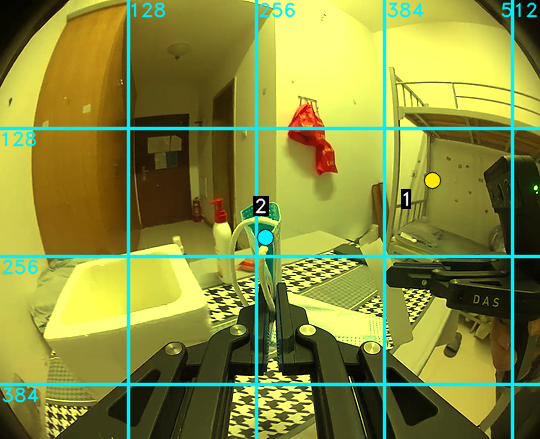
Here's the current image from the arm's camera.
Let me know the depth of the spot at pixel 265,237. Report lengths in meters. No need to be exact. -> 0.1 metres.
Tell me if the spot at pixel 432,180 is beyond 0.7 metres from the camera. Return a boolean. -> True
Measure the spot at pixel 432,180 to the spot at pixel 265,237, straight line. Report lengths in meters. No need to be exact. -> 2.5 metres.
